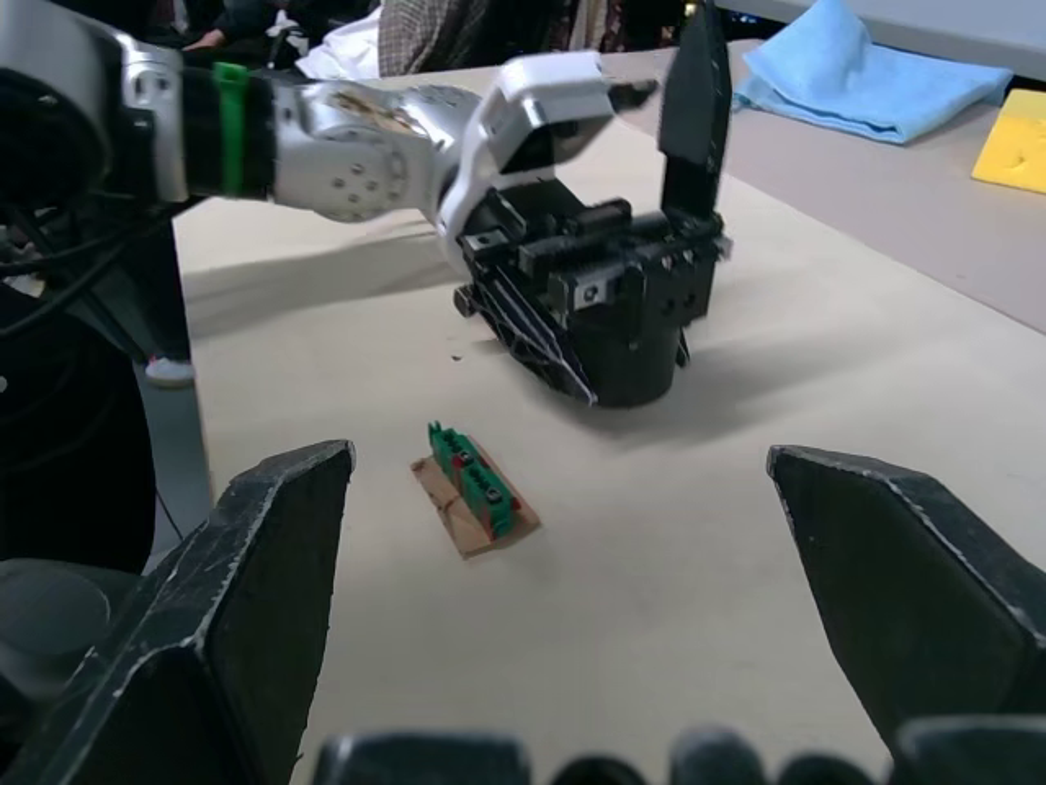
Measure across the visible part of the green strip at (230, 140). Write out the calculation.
Real size ≈ 5.4 cm
Edges: (230, 64), (230, 195)
Apparent size = 195 − 64 = 131 px
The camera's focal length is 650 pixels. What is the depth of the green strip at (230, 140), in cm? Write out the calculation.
Depth = focal length × real size / apparent size = 650 × 5.4 / 131 = 26.8 cm
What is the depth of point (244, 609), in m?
0.06
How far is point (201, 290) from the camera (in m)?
0.34
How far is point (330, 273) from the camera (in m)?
0.35
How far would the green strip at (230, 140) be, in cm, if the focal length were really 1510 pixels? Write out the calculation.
Depth = focal length × real size / apparent size = 1510 × 5.4 / 131 = 62.2 cm
